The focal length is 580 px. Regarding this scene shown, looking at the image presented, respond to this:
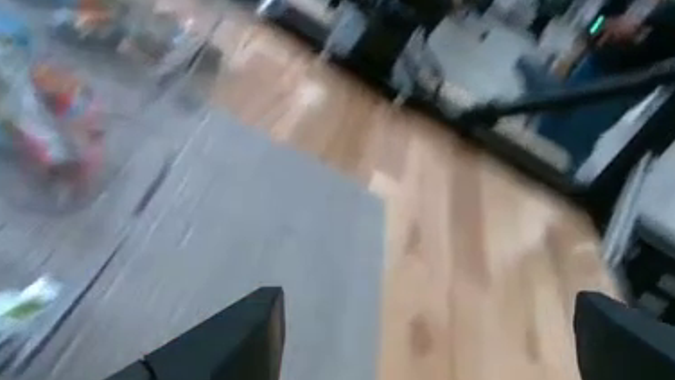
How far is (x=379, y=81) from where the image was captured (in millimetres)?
752

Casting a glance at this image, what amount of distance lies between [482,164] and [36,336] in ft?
1.80

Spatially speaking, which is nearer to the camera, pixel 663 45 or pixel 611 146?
pixel 611 146

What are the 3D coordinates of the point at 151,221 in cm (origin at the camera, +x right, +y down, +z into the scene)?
(-11.3, 2.0, 36.6)

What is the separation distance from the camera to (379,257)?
17.90 inches

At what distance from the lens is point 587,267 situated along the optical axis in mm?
635

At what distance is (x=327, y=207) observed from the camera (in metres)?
0.47

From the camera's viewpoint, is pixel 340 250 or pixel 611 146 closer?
pixel 340 250

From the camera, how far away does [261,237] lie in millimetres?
403

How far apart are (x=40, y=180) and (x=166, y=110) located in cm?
13.8

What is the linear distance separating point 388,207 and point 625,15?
184.7 centimetres

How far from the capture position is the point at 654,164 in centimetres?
70.9

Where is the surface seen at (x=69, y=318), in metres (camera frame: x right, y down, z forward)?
(-0.129, 0.062, 0.287)

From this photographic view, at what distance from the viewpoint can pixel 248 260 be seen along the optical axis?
379mm

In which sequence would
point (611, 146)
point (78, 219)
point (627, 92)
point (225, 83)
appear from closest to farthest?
point (78, 219) < point (225, 83) < point (627, 92) < point (611, 146)

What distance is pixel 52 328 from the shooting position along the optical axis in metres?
0.28

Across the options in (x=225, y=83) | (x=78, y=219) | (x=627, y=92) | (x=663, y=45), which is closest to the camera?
(x=78, y=219)

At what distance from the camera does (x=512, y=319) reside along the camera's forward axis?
1.569 ft

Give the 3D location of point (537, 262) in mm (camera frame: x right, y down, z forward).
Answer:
(206, 75, 582)

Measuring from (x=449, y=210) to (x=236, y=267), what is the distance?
10.71 inches

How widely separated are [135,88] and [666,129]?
1.975ft

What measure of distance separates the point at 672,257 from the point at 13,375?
0.78m
